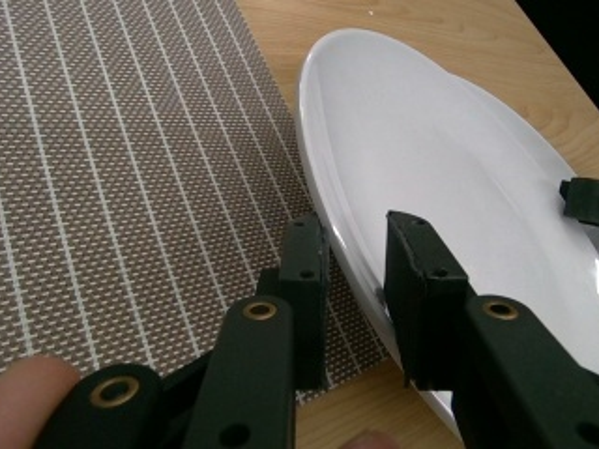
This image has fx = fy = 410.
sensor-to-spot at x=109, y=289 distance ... 12 cm.
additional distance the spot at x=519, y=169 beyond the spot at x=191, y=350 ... 10 cm.
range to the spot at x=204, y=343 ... 12 cm.
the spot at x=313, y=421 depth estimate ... 13 cm.
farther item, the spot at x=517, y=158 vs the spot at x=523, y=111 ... The spot at x=523, y=111.
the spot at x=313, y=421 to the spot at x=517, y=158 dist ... 18 cm.
